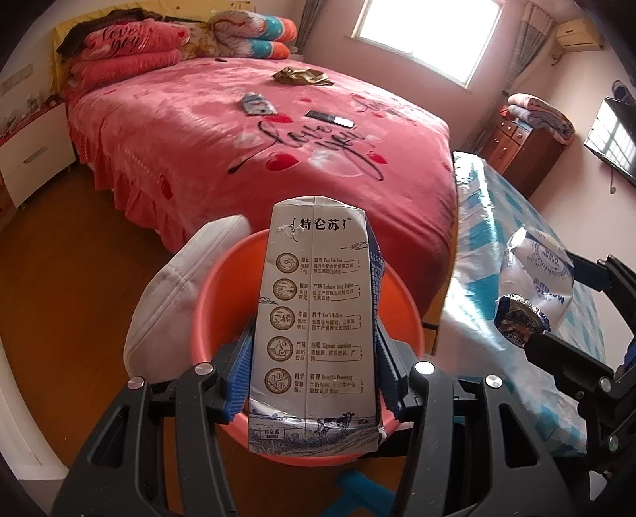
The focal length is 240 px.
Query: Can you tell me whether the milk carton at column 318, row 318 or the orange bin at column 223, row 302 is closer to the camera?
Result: The milk carton is closer to the camera.
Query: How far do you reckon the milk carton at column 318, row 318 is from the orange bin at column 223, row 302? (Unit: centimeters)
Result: Straight line: 12.9 cm.
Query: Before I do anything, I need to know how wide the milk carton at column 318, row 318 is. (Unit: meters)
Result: Best guess: 0.055 m.
